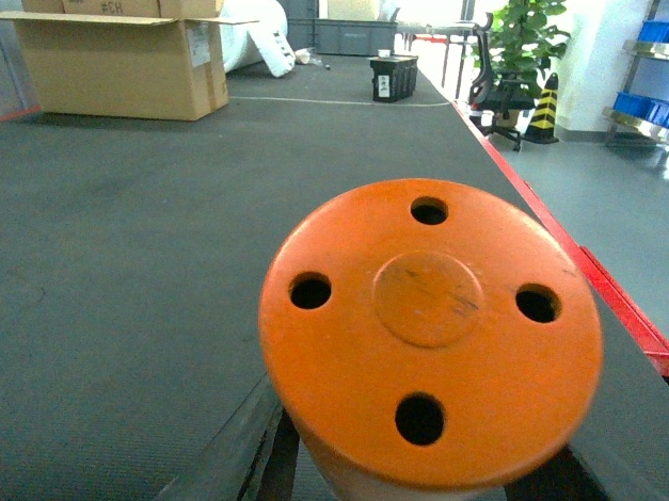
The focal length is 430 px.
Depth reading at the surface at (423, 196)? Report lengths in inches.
2.8 inches

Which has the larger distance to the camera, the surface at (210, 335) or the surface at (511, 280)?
the surface at (210, 335)

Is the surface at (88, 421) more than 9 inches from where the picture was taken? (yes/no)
yes

